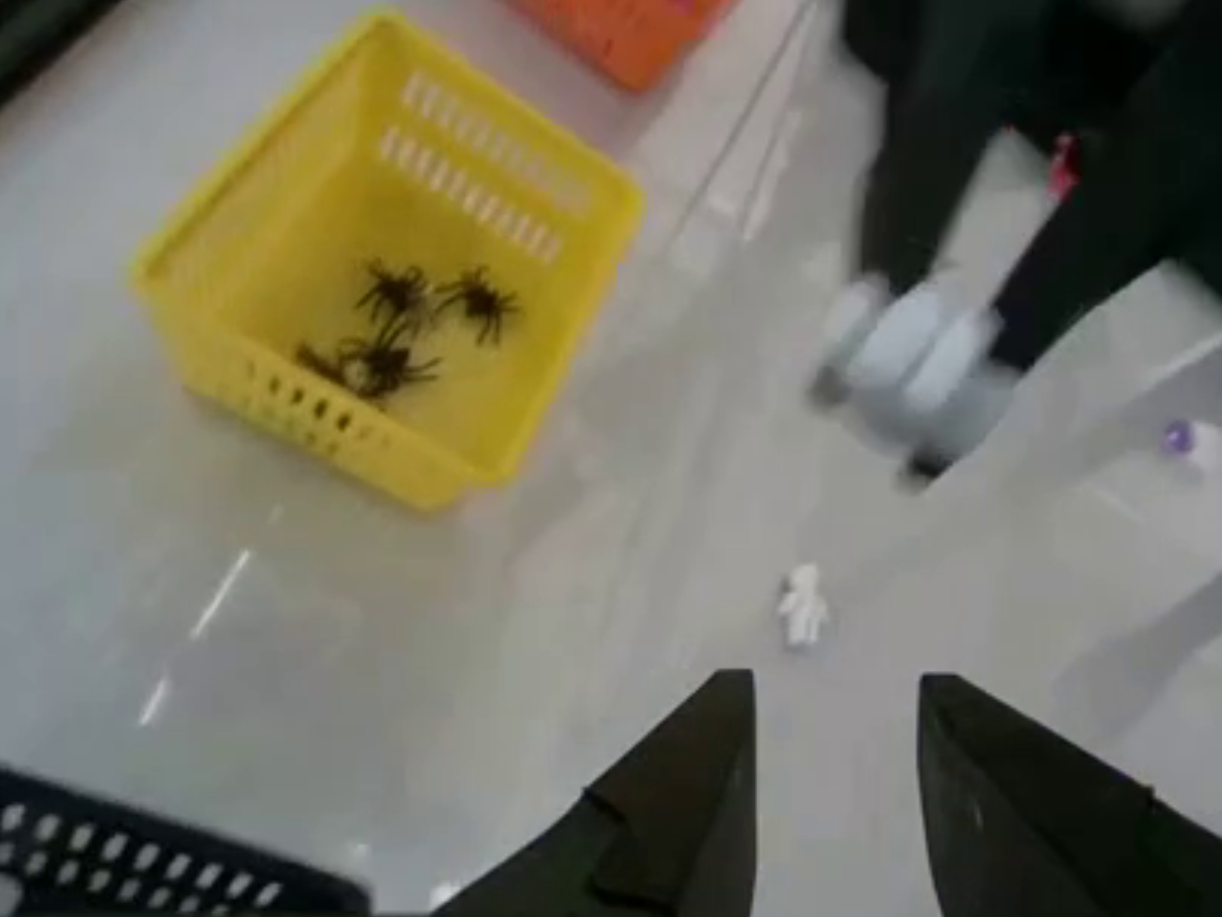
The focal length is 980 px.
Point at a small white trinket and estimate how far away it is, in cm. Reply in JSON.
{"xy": [800, 606], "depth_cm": 39.8}
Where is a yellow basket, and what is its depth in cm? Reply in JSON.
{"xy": [403, 170], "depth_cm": 37.3}
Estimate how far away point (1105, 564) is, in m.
0.54
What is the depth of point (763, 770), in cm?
36.6
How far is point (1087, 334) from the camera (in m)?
0.62
